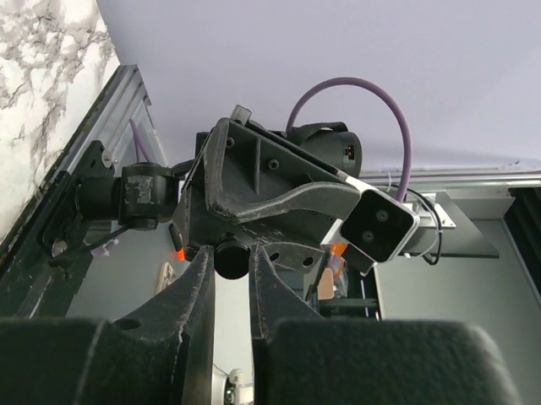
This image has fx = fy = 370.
### The spot at pixel (81, 209) — depth (inches)?
19.5

### The spot at pixel (192, 340) — depth (inches)?
2.8

### The spot at pixel (57, 294) — depth (inches)?
18.1

### The spot at pixel (254, 139) — depth (inches)?
8.4

